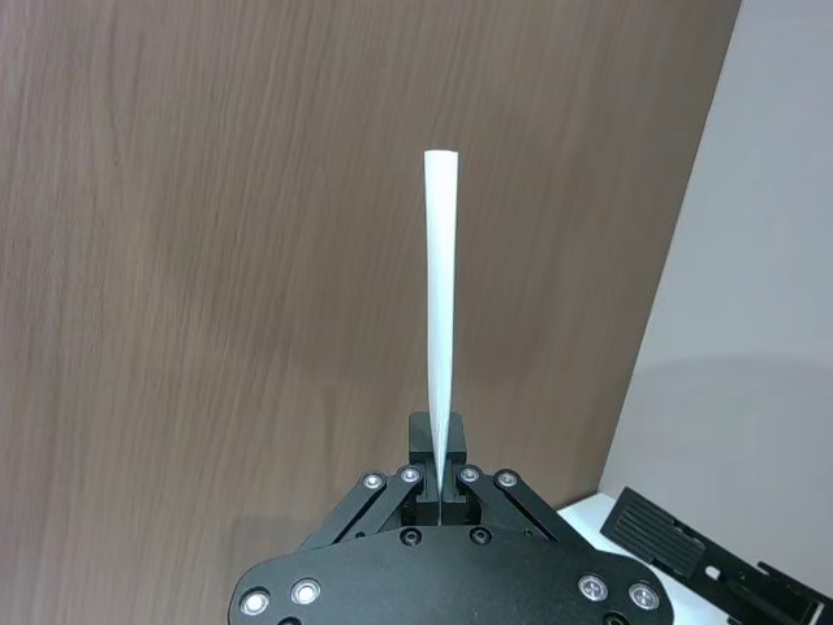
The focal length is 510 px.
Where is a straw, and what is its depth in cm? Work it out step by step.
Location: (441, 300)
Edge pixels: (441, 150), (441, 494)
Apparent span = 494 − 150 = 344 px
Real span ≈ 10.3 cm
Distance from the camera = focal length × real span / apparent span = 510 × 10.3 / 344 = 15.3 cm
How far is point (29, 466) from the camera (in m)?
0.24
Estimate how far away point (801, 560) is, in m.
0.56
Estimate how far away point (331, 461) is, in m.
0.37
